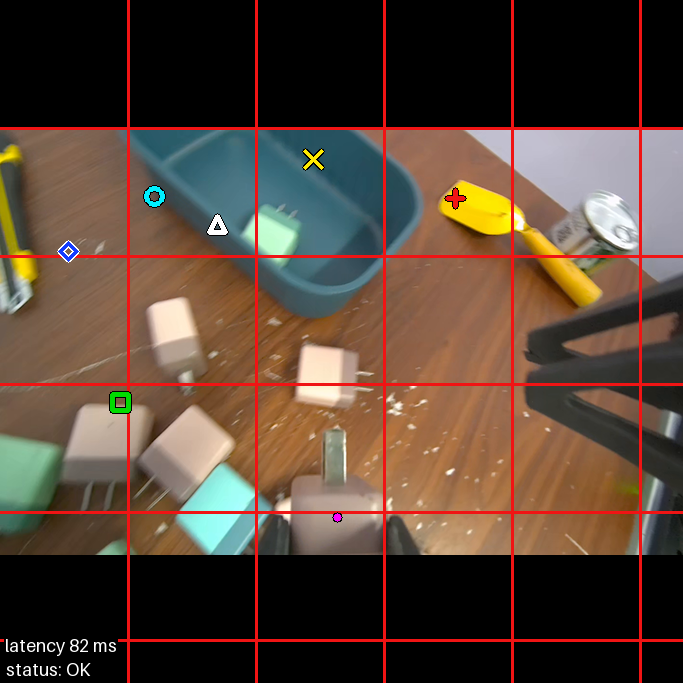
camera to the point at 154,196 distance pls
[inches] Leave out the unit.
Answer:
11.9
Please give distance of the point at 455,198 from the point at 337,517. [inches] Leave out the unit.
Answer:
15.2
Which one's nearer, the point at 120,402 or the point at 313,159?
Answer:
point at 120,402
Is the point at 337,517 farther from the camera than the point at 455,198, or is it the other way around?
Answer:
point at 455,198
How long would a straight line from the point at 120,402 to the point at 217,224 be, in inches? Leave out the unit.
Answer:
5.6
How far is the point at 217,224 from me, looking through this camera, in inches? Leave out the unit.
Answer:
9.4
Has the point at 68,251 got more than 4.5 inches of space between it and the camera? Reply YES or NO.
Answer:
YES
